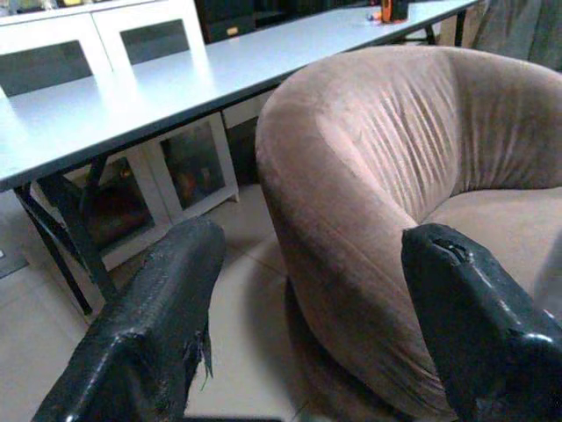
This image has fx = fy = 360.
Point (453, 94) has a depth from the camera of 83cm.
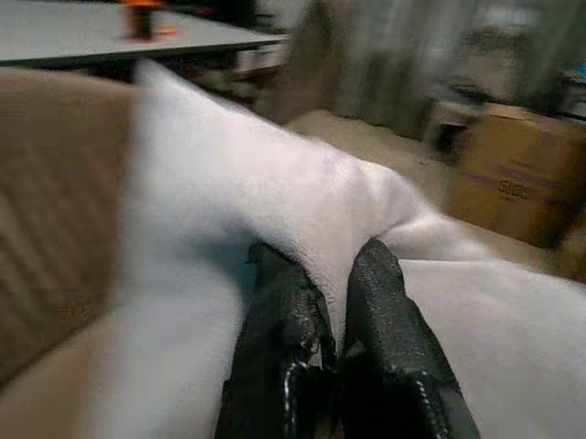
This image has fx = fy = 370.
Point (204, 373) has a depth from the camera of 9cm.
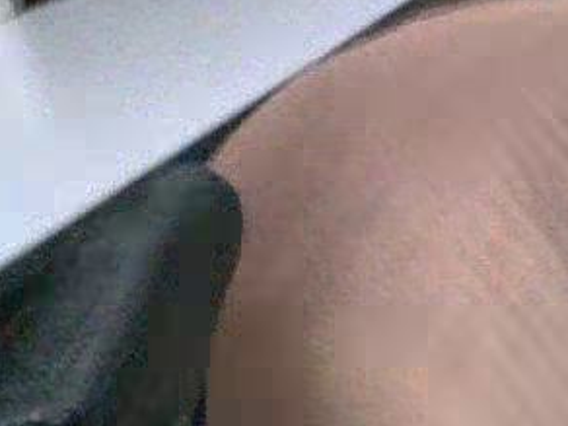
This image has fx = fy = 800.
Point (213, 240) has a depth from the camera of 10cm.
